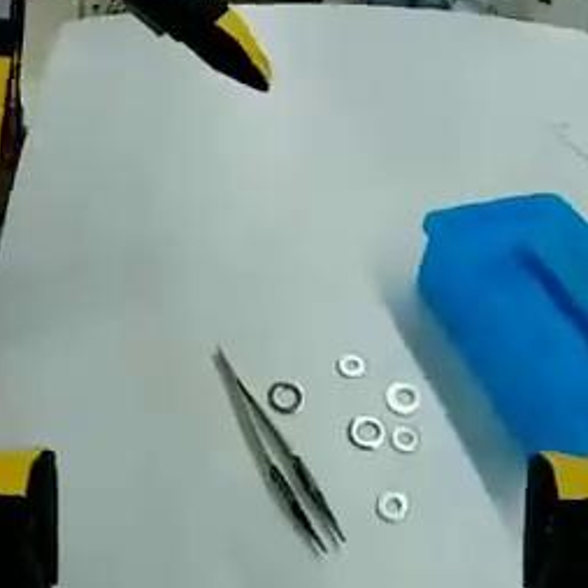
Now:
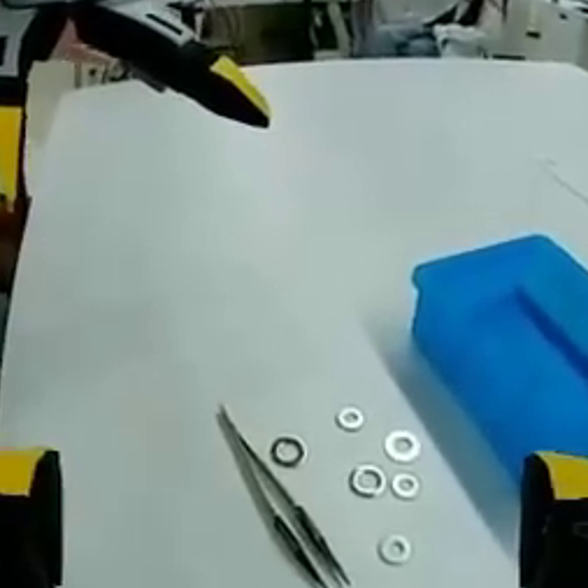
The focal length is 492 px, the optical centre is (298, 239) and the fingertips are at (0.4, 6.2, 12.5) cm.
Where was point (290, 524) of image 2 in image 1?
[286, 474]
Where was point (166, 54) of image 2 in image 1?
[171, 0]
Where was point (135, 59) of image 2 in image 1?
[138, 1]
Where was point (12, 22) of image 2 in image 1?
out of view
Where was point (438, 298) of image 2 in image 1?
[447, 248]
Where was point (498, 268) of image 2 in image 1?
[509, 223]
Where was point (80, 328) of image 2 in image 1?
[75, 267]
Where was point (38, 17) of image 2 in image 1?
out of view
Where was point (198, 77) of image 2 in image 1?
[201, 29]
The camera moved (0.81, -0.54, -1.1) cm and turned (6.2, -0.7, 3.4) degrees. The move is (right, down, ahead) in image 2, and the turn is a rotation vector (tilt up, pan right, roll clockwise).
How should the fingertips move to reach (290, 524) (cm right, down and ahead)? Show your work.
Match in image 1: (286, 474)
Lens distortion: too large to triangulate
Depth: about 20.9 cm
Right of the camera: about -0.4 cm
Down from the camera: about 13.8 cm
Offset = (right, down, depth) - fingertips = (-0.4, 13.8, 20.9) - (0.4, 6.2, 12.5) = (-0.8, 7.6, 8.4) cm
Between the fingers? no
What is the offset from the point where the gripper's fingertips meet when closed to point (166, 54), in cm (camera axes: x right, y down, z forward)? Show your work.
Match in image 1: (171, 0)
Lens distortion: too large to triangulate
Depth: about 26.3 cm
Right of the camera: about -7.7 cm
Down from the camera: about -10.7 cm
Offset = (right, down, depth) - fingertips = (-7.7, -10.7, 26.3) - (0.4, 6.2, 12.5) = (-8.1, -16.9, 13.8) cm
Between the fingers? no
